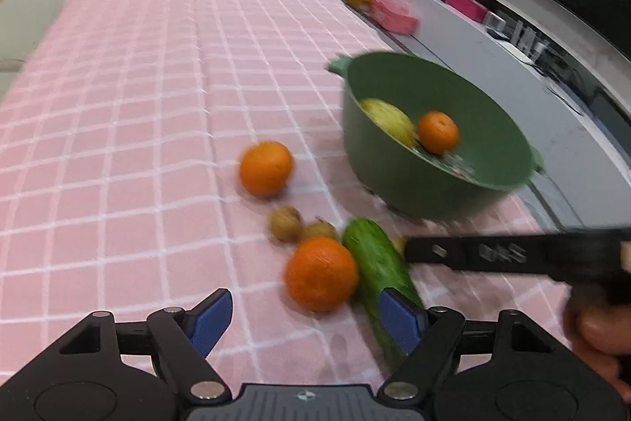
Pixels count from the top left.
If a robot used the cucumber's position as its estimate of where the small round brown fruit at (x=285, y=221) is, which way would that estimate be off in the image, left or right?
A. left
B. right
B
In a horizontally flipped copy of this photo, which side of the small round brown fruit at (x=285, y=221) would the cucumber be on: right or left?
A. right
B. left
B
